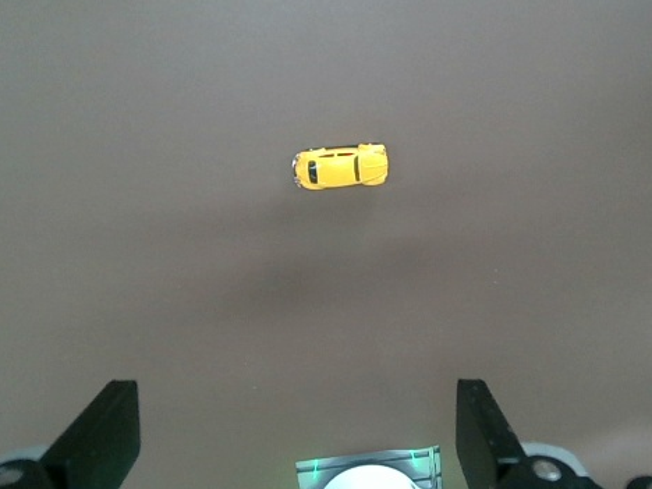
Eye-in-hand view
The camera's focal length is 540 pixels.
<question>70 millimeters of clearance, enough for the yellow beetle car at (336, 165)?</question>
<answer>Yes.</answer>
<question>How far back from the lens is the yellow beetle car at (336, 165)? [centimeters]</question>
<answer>60.1 centimeters.</answer>
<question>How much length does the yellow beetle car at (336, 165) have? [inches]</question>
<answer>4.2 inches.</answer>
